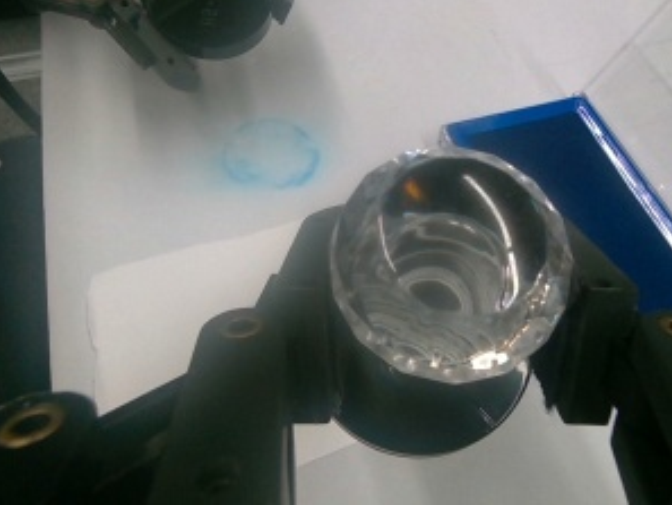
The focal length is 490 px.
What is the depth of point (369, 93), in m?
0.277
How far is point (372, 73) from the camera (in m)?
0.285
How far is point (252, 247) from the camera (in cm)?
22.3
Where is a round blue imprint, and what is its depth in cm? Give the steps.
Location: (272, 155)
Edges: (225, 153), (317, 153)
Size in the image = 317 - 225 = 92 px
Physical size ≈ 4.6 cm
Depth = focal length × physical size / size in the image = 490 × 4.6 / 92 = 24.5 cm
